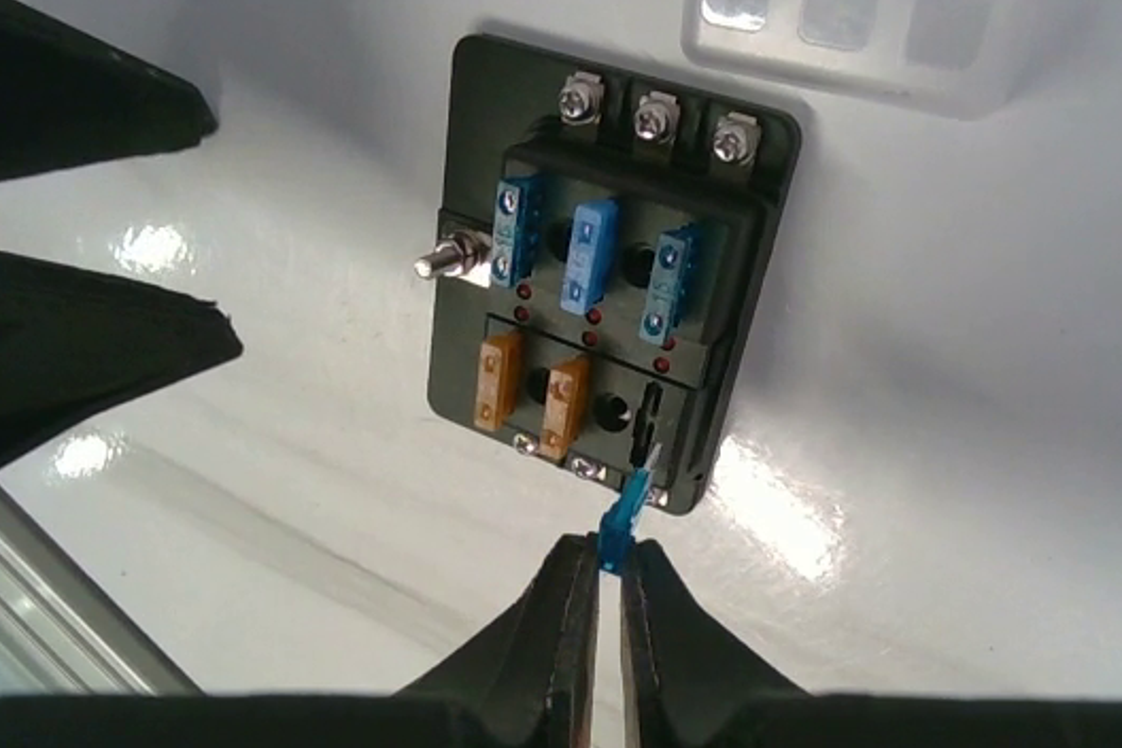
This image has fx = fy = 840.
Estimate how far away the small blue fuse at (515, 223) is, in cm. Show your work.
True span ≈ 1.9 cm
Endpoints: (510, 288), (520, 178)
Apparent span = √((520 − 510)² + (288 − 178)²) = 110 px
Depth = focal length × true span ÷ apparent span = 840 × 1.9 ÷ 110 = 14.5 cm
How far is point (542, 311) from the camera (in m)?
0.162
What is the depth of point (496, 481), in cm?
21.1
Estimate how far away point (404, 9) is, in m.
0.169
